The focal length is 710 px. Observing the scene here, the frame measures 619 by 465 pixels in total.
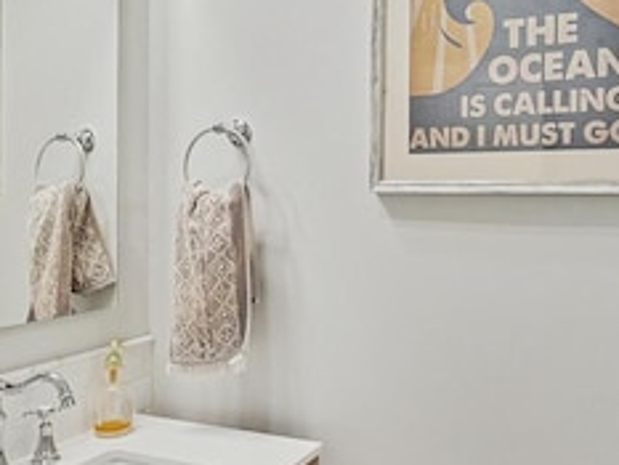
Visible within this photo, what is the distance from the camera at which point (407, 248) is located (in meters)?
1.39

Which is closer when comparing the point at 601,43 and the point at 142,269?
the point at 601,43

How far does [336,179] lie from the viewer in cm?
146

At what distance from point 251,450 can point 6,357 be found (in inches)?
19.9

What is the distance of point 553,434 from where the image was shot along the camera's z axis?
127 cm

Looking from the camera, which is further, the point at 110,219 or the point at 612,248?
the point at 110,219

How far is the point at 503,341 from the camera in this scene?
1.31m

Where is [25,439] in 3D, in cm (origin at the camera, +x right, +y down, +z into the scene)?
(-54, 40, 143)

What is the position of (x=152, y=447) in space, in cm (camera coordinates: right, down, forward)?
(-31, 43, 147)

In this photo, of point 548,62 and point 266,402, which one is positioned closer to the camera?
point 548,62

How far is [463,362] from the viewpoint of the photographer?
4.42ft

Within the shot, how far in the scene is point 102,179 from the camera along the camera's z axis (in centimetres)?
158

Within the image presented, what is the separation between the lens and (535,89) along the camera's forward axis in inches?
48.6

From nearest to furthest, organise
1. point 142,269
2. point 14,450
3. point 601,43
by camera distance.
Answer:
1. point 601,43
2. point 14,450
3. point 142,269

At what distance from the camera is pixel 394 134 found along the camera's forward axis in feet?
4.52

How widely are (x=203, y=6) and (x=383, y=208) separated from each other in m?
0.64

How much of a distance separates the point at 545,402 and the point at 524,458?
114mm

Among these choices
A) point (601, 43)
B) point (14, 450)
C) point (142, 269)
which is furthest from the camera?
point (142, 269)

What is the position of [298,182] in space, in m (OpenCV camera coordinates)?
(-0.02, -0.11, 1.51)

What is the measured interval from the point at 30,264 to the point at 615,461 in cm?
116

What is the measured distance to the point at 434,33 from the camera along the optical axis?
133 centimetres

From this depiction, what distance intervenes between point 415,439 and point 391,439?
52 mm

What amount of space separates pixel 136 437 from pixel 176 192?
0.55 m
